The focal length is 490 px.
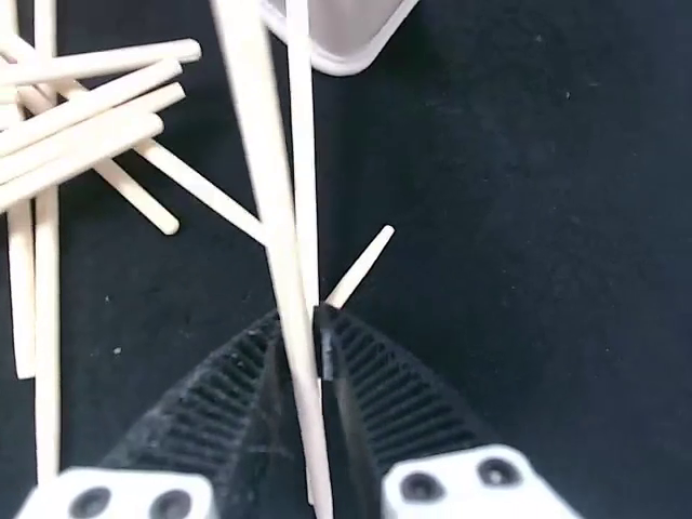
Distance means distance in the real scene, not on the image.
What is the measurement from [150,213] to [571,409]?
16.7cm

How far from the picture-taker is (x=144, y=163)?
152 mm

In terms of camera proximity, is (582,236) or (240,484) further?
(582,236)

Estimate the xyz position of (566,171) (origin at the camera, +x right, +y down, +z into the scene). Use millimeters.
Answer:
(93, -34, 203)

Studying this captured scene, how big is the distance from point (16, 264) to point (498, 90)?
179 mm

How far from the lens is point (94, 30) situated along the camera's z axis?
153mm

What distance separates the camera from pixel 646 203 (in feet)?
0.700

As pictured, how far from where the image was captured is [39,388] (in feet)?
0.439

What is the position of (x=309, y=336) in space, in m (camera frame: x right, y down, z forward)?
(-0.007, 0.021, 0.122)

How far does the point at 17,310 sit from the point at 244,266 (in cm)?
6.3

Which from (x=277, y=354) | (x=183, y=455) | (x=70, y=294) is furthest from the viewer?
(x=70, y=294)

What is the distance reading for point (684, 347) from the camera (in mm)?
209

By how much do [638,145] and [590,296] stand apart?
74 mm

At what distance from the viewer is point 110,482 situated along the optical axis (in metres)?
0.075

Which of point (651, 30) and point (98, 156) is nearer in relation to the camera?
point (98, 156)

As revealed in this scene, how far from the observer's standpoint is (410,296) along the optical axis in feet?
0.573

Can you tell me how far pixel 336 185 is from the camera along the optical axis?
17.2cm
